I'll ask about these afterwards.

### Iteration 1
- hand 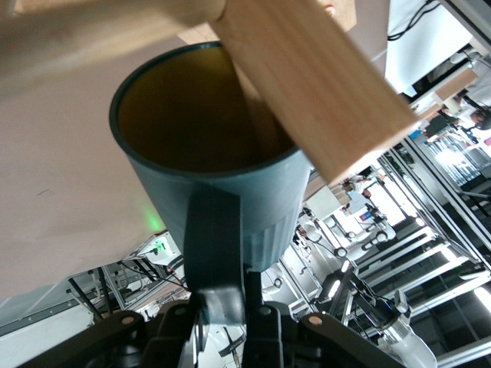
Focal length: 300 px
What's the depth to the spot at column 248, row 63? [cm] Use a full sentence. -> The distance between the camera and the spot at column 248, row 63 comes out to 8.0 cm.

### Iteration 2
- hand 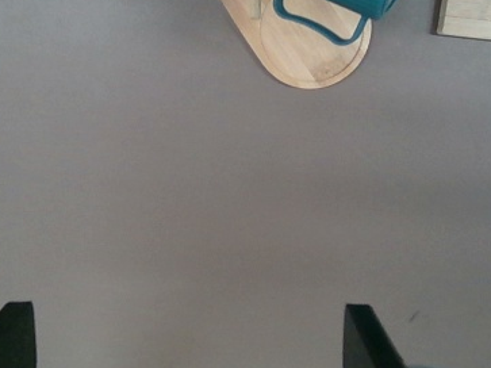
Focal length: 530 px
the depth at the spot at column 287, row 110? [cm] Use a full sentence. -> In this image, the depth of the spot at column 287, row 110 is roughly 63.1 cm.
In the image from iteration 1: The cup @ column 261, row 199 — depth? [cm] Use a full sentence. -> From the look of it, the cup @ column 261, row 199 is 10.3 cm from the camera.
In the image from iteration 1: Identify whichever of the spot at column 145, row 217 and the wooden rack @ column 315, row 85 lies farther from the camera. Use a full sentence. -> Between the spot at column 145, row 217 and the wooden rack @ column 315, row 85, the object deeper in the scene is the spot at column 145, row 217.
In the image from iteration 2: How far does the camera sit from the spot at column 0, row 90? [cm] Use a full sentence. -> The spot at column 0, row 90 lies at roughly 61.4 cm from the camera.
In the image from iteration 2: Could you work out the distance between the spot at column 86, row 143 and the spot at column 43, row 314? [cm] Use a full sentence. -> The distance of the spot at column 86, row 143 from the spot at column 43, row 314 is about 24.0 cm.
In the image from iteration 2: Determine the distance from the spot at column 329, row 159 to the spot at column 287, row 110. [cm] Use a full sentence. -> Measured in 3D, the distance from the spot at column 329, row 159 to the spot at column 287, row 110 is 8.1 cm.
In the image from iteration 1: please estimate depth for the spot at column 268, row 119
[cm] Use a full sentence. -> The photo places the spot at column 268, row 119 at a depth of 11.9 cm.
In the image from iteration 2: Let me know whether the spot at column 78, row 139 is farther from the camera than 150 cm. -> No
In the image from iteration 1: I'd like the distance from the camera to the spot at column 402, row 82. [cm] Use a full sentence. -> From where the picture was taken, the spot at column 402, row 82 is about 128.3 cm away.
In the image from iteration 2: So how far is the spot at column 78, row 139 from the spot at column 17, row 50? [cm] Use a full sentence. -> Going straight from the spot at column 78, row 139 to the spot at column 17, row 50 covers 12.9 cm.
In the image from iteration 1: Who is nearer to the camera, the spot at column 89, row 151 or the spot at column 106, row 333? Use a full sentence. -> Between the spot at column 89, row 151 and the spot at column 106, row 333, the one more in the foreground is the spot at column 106, row 333.
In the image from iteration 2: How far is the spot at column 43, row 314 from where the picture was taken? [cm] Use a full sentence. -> The range from the camera to the spot at column 43, row 314 is 69.3 cm.
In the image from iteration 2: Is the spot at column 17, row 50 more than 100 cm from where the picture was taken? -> No
